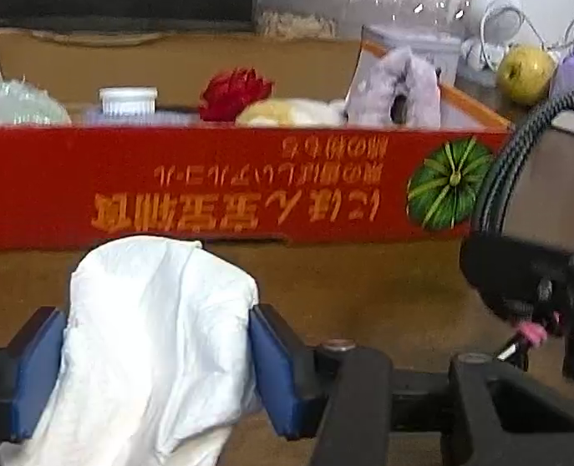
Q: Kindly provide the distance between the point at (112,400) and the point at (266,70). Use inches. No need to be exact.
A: 17 in
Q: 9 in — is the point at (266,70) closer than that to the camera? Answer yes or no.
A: no
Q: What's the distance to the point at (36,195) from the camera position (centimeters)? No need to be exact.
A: 28 cm
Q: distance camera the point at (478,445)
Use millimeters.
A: 77 mm
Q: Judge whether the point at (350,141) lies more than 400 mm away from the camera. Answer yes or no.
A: no
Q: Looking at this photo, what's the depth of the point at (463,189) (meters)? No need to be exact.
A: 0.36 m
